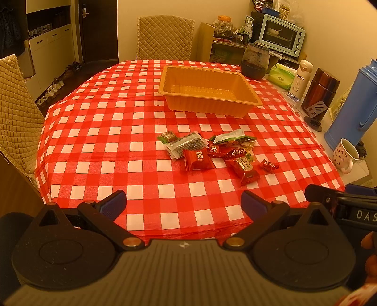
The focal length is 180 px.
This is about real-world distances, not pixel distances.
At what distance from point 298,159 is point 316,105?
28.5 centimetres

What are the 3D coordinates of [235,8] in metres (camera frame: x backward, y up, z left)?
(-1.138, 1.248, -0.459)

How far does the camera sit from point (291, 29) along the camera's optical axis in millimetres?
1010

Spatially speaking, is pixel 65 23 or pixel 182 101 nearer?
pixel 182 101

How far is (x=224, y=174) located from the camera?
33.3 centimetres

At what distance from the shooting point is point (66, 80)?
217.8 cm

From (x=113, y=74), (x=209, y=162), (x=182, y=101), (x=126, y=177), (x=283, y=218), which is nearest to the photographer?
(x=283, y=218)

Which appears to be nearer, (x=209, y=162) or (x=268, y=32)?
(x=209, y=162)

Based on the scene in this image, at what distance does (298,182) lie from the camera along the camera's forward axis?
33.2cm

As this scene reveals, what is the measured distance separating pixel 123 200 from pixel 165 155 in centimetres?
22.8

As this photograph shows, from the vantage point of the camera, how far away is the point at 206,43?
1153mm

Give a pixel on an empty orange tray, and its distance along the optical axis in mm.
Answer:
(209, 103), 433 mm

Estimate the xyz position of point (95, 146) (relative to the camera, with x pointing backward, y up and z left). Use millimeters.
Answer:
(-348, 3, 190)

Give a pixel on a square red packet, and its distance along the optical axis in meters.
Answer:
[198,159], 0.322 meters

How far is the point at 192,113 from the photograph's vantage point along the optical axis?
0.467m

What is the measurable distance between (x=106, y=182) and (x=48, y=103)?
7.459ft

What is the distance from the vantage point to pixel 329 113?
637mm

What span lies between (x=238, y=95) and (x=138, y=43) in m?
0.998

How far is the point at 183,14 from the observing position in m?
1.180
